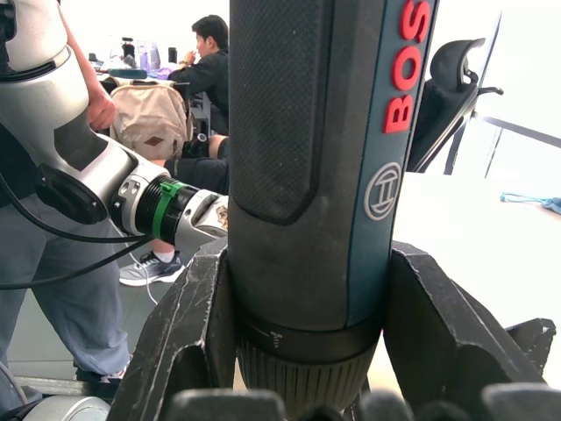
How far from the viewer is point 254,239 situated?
6.9 cm

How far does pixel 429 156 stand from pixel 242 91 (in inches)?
45.69

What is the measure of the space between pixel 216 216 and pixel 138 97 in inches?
43.26

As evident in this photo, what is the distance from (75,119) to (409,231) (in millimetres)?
405

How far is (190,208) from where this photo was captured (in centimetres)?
28.7

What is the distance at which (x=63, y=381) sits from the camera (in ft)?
3.040

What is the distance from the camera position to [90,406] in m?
0.333

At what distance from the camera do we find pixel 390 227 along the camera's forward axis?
7.0 centimetres

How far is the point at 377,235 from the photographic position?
67 millimetres

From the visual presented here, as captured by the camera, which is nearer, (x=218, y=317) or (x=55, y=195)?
(x=218, y=317)

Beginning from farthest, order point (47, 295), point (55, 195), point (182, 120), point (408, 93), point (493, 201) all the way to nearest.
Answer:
point (182, 120)
point (47, 295)
point (493, 201)
point (55, 195)
point (408, 93)

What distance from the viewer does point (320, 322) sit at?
0.072 m

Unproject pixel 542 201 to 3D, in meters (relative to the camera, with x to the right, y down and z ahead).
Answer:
(0.469, -0.012, 0.614)

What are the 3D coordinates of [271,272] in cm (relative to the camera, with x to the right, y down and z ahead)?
(-0.2, 1.3, 6.9)

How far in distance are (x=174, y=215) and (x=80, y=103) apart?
0.117 m

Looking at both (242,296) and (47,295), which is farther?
(47,295)

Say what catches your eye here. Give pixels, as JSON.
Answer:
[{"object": "seated person", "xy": [210, 70]}]

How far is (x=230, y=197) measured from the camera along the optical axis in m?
0.073
